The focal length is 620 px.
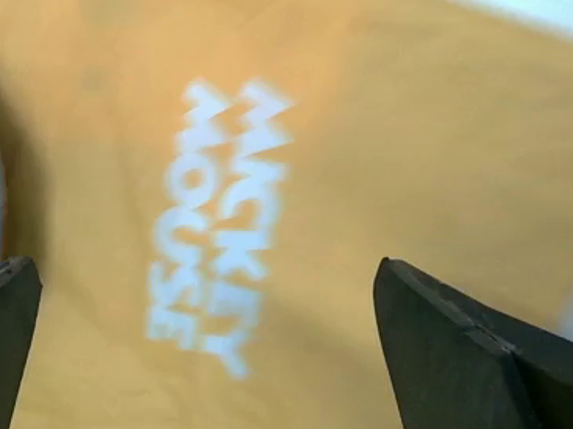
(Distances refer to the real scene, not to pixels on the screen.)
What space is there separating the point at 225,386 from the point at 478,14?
0.598ft

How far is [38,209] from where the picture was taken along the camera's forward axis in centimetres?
29.9

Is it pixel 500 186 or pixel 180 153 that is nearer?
pixel 500 186

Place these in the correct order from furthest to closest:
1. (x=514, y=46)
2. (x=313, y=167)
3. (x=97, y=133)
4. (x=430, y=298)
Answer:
(x=97, y=133) → (x=313, y=167) → (x=514, y=46) → (x=430, y=298)

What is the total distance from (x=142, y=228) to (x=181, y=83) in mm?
70

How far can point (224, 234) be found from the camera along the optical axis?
0.271 m

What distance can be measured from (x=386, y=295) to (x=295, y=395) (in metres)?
0.131

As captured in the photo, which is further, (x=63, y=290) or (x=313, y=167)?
(x=63, y=290)

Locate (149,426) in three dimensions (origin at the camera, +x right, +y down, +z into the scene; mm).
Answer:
(-63, 97, 279)

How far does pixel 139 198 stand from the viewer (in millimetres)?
283

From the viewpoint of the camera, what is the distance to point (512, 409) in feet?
0.281

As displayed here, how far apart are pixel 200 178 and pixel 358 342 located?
9.7cm

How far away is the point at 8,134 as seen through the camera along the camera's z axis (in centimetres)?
30.6

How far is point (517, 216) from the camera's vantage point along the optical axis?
0.238 m

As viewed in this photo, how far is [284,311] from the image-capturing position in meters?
0.261

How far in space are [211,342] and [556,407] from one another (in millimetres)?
207

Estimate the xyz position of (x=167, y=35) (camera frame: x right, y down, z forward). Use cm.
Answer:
(-5.6, -8.4, 28.1)

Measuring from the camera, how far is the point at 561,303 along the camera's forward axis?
0.234m

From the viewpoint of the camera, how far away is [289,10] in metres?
0.264

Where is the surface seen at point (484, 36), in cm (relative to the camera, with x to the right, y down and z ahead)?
(7.4, -6.8, 24.2)

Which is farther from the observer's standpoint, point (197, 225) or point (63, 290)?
point (63, 290)

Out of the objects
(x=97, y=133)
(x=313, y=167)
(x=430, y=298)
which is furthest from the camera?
(x=97, y=133)

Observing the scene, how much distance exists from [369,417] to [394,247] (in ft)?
0.221
